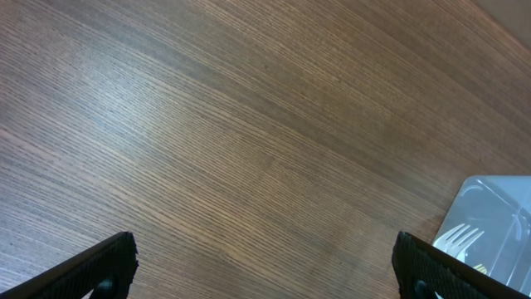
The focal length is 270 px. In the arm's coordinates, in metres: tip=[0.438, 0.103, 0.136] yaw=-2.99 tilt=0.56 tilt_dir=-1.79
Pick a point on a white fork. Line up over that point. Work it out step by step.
White fork: at (452, 245)
Going straight down, the gripper lands at: (227, 198)
Gap right in the picture ~ 0.246 m
Gap up in the picture ~ -0.055 m
Picture right, in the arm's axes = (cos(yaw), sin(yaw)) = (cos(-2.99), sin(-2.99)) = (-0.989, -0.151)
Picture up, in the arm's axes = (-sin(yaw), cos(yaw)) = (0.151, -0.989)
Move = gap right * picture right + gap up * picture up = 0.246 * (-0.989, -0.151) + (-0.055) * (0.151, -0.989) = (-0.252, 0.017) m
Target = tip + move = (0.438, 0.103) + (-0.252, 0.017) = (0.186, 0.120) m
Length of the move = sqrt((-0.252)**2 + 0.017**2) = 0.253 m
Lined up before the move (within 0.02 m)? 0.253 >= 0.02, so no
